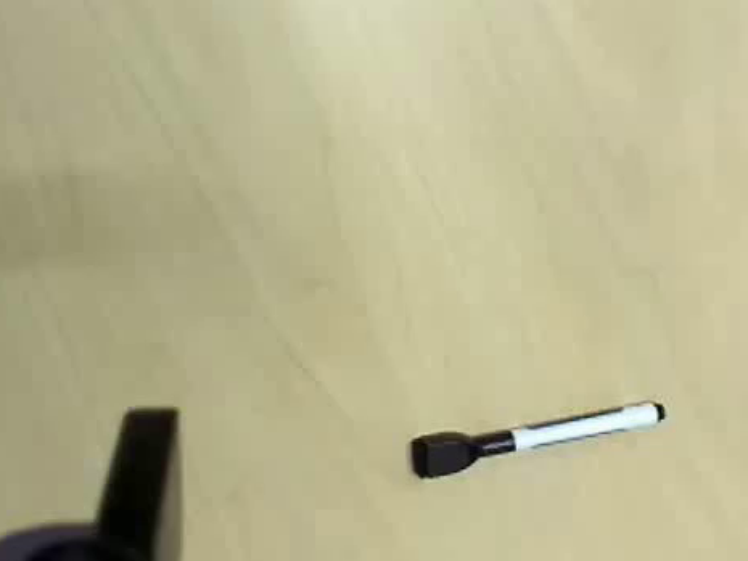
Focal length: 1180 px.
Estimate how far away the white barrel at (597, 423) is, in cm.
58.2
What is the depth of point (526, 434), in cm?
55.7
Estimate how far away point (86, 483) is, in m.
0.52
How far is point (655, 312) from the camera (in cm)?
55.3
